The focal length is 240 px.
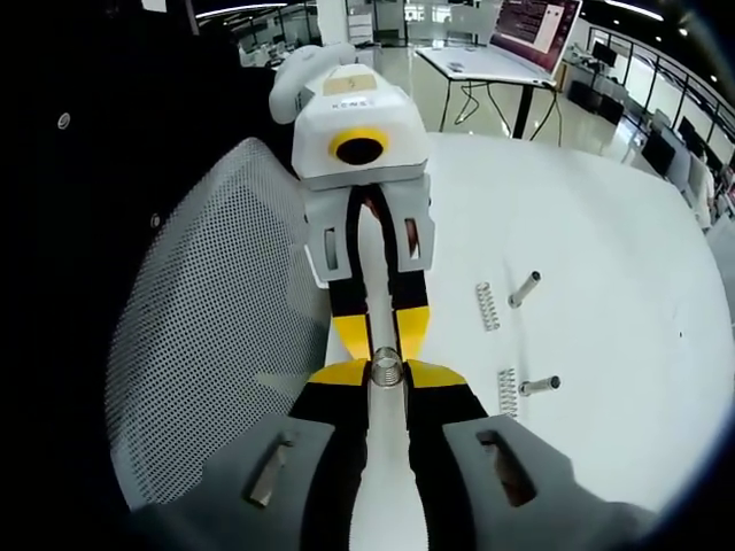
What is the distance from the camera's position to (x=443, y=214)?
0.34m

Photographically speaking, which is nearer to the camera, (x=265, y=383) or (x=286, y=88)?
(x=286, y=88)

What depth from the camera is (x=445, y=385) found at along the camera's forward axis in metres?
0.09

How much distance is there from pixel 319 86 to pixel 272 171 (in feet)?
0.54

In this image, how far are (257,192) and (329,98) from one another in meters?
0.16

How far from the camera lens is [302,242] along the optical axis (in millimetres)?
276

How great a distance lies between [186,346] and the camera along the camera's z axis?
13.7 cm

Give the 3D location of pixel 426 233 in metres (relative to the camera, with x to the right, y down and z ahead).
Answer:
(0.030, -0.019, 0.145)

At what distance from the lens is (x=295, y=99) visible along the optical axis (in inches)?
3.85

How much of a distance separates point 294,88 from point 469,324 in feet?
0.85

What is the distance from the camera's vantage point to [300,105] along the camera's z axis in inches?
3.96

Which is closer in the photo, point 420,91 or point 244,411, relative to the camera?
point 244,411

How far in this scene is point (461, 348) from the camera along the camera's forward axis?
9.12 inches

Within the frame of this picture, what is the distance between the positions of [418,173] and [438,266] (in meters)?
0.17

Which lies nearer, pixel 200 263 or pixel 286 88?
pixel 286 88

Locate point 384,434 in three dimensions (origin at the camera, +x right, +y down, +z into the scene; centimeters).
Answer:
(0.7, 15.6, 18.6)

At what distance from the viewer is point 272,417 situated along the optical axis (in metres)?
0.06
